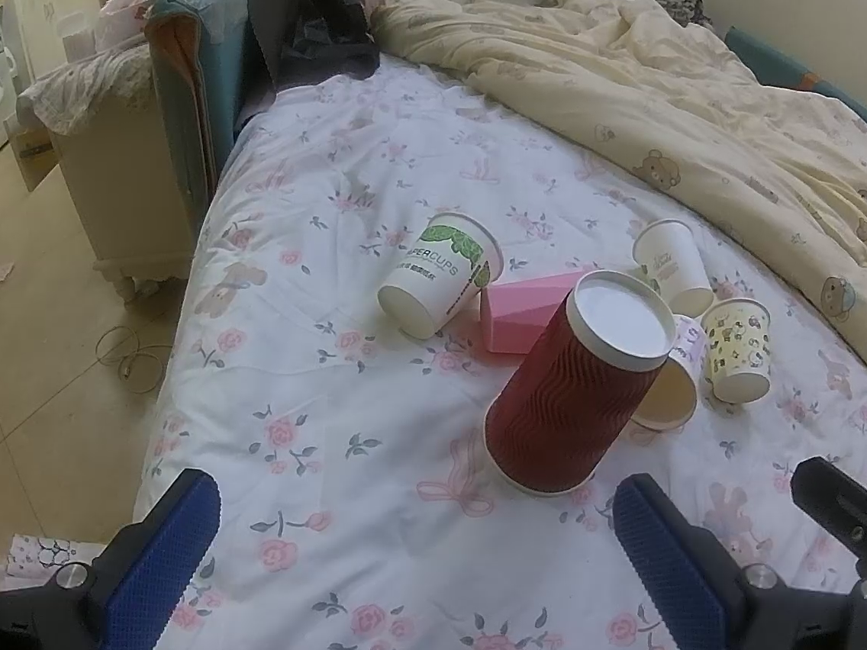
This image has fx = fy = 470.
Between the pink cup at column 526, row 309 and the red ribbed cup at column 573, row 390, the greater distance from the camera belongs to the pink cup.
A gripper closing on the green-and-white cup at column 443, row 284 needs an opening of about 0.056 m.
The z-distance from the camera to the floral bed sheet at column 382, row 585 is 0.228 m.
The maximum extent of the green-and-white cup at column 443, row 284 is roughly 0.099 m.
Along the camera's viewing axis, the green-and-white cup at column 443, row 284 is 0.327 m out.
